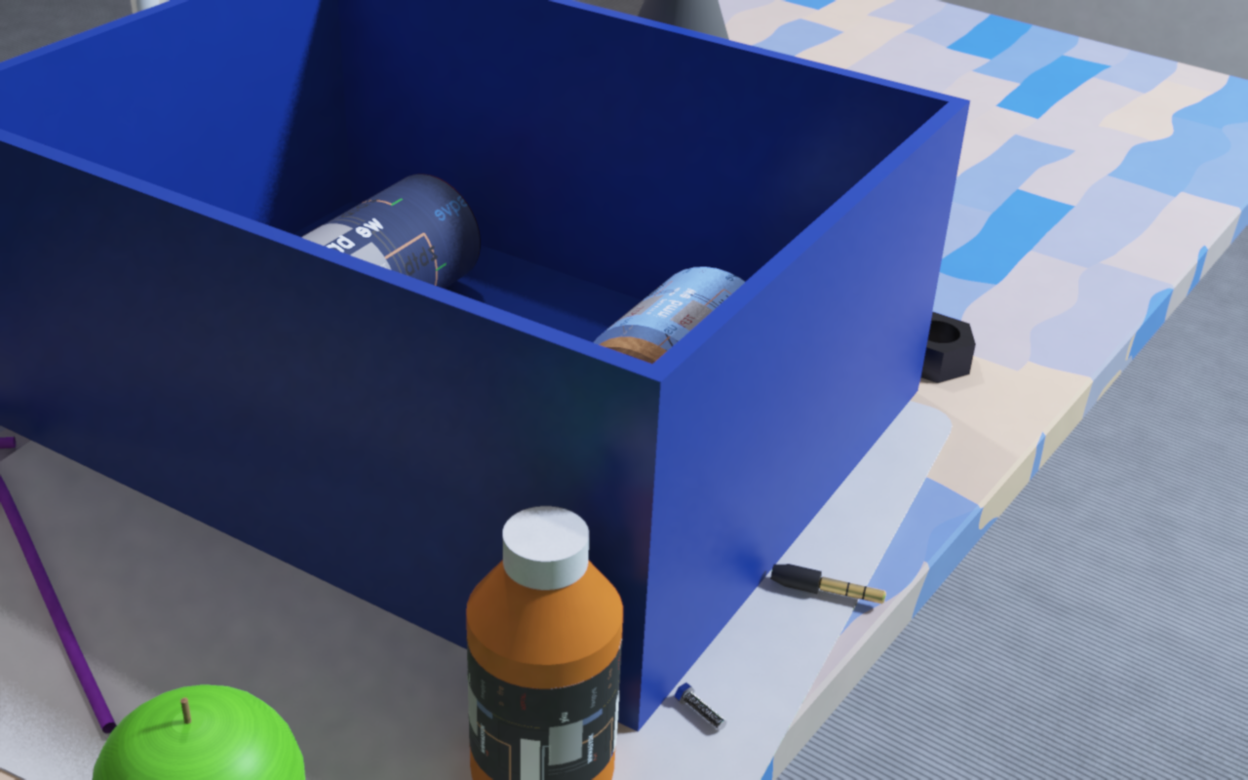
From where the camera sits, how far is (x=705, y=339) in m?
0.53

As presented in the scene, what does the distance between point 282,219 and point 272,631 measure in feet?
1.15

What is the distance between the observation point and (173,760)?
498 mm

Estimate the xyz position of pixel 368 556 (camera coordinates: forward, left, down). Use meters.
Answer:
(0.646, 0.110, 0.072)

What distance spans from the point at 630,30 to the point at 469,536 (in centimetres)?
32.6

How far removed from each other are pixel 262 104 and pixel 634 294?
24.3 cm

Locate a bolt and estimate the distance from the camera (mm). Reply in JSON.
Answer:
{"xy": [698, 705], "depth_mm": 610}

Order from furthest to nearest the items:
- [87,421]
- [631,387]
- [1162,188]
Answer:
[1162,188] > [87,421] > [631,387]

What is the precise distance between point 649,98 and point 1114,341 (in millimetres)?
309

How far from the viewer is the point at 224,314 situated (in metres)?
0.62

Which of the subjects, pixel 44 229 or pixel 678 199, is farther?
pixel 678 199

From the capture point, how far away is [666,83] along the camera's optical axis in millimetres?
804

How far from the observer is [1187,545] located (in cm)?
212.7

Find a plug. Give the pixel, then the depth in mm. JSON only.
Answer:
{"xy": [823, 583], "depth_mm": 673}

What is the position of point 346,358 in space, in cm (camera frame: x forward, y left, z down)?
(59.2, 11.0, -1.3)

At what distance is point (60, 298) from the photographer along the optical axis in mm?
678

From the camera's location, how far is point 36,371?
2.356 ft

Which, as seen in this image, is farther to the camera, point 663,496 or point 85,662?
point 85,662

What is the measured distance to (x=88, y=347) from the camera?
2.247 ft
